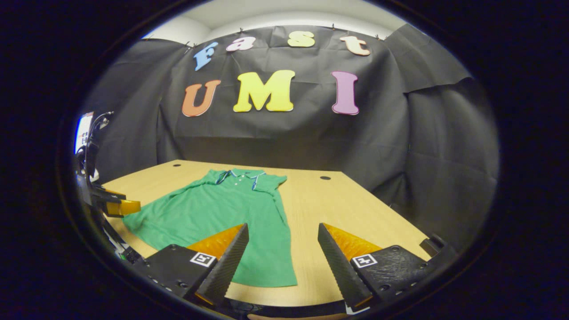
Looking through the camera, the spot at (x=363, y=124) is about 67.3 cm away.
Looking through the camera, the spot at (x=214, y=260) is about 6.2 cm away.
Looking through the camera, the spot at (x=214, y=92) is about 72.5 cm away.
